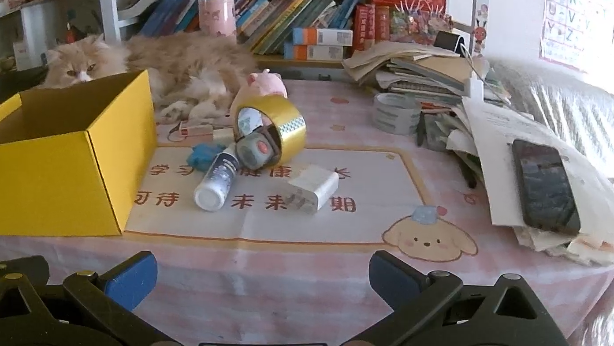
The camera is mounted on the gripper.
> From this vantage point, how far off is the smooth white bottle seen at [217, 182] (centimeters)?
Roughly 33.9 centimeters.
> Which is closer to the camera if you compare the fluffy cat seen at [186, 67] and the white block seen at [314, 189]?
The white block.
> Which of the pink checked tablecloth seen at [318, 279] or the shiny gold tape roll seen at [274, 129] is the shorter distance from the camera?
The pink checked tablecloth.
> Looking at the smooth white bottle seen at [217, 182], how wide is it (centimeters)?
Roughly 3.0 centimeters.
